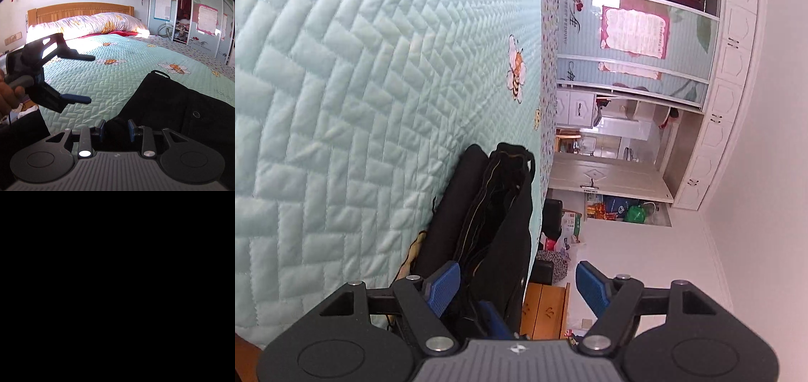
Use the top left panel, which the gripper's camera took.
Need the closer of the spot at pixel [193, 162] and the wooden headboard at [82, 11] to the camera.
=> spot at pixel [193, 162]
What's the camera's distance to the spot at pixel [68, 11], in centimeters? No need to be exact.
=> 119
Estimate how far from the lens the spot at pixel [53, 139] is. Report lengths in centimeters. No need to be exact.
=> 7
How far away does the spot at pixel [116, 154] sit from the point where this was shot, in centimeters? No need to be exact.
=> 6
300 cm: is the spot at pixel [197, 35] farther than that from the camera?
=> no
